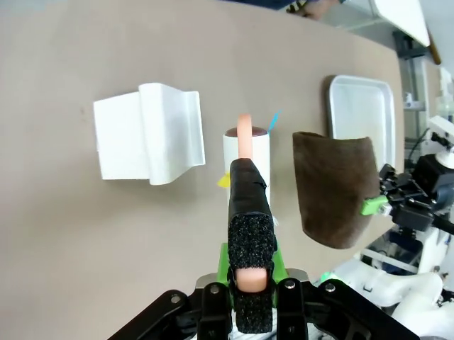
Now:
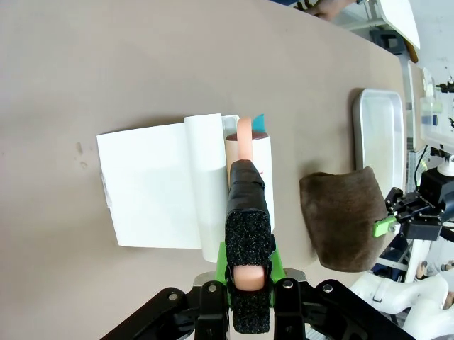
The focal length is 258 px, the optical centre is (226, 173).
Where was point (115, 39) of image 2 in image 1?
[109, 37]
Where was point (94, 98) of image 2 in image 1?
[93, 77]
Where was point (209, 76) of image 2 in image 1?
[178, 62]
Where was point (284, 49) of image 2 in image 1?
[249, 39]
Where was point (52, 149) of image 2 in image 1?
[63, 108]
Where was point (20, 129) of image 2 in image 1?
[43, 95]
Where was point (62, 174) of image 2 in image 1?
[69, 125]
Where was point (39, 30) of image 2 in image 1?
[58, 32]
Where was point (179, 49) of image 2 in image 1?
[155, 43]
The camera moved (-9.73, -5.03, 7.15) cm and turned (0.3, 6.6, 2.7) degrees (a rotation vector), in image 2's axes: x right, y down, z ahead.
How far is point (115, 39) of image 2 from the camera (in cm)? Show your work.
Same point in image 1: (109, 37)
Lens distortion: too large to triangulate
Estimated depth ≈ 19.8 cm
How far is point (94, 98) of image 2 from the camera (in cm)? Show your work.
Same point in image 1: (93, 77)
Lens distortion: too large to triangulate
Estimated depth ≈ 19.6 cm
